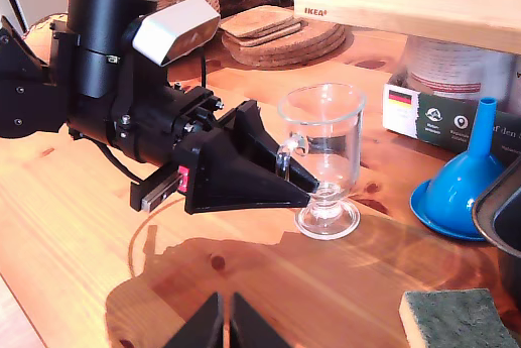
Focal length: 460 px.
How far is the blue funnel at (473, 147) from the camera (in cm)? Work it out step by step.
Real size ≈ 10.4 cm
Endpoints: (447, 230), (490, 98)
Apparent size = √((490 − 447)² + (230 − 98)²) = 139 px
Distance = focal length × real size / apparent size = 460 × 10.4 / 139 = 34.4 cm
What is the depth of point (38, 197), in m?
0.557
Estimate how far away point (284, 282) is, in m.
0.367
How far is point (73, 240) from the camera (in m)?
0.472
